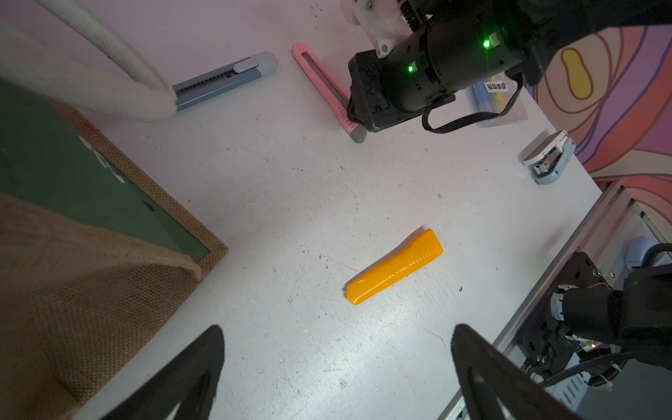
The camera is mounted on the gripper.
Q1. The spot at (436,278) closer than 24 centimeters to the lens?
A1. No.

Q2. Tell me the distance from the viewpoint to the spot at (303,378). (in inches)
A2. Around 9.6 inches.

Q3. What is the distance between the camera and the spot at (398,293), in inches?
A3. It's about 11.5 inches away.

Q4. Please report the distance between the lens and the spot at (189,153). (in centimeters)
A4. I'd say 26.6 centimeters.

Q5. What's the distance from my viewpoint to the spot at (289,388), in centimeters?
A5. The camera is 23.9 centimeters from the spot at (289,388).

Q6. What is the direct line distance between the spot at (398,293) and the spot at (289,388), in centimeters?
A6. Around 15.3 centimeters, point to point.

